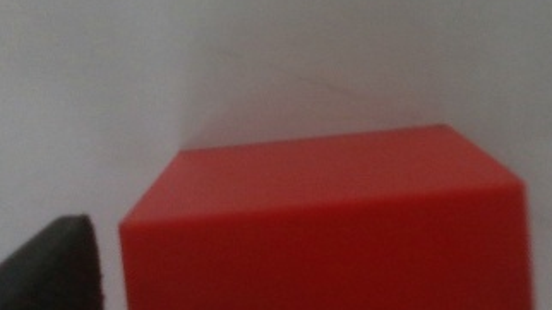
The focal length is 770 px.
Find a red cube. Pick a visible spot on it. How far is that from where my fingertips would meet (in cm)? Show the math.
Where the fingertips would meet: pixel (348, 260), depth ≈ 11.9 cm
Red cube: pixel (323, 268), depth ≈ 10.3 cm
Forward = object depth - fingertip depth = 10.3 - 11.9 = -1.6 cm
Right of the fingertips ≈ -0.4 cm
Down from the fingertips ≈ -0.3 cm
Total distance = sqrt(forward^2 + right^2 + down^2) = sqrt((-1.6)^2 + (-0.4)^2 + (-0.3)^2) = 1.7 cm
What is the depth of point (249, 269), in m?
0.103
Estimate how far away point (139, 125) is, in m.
0.148
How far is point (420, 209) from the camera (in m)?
0.104
